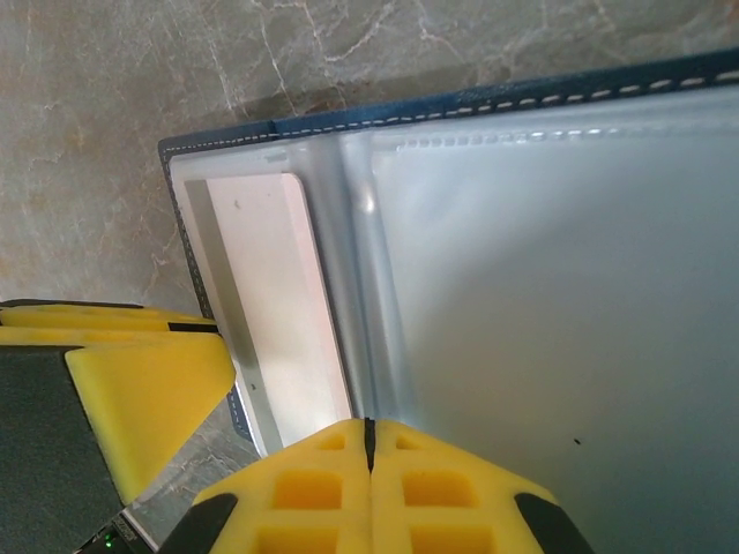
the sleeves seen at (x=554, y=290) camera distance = 0.070 meters
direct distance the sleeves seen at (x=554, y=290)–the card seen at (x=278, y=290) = 0.064 meters
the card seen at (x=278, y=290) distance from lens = 0.109 meters
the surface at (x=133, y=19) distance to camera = 0.133 meters
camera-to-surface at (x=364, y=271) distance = 0.095 meters
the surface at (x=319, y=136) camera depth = 0.089 meters
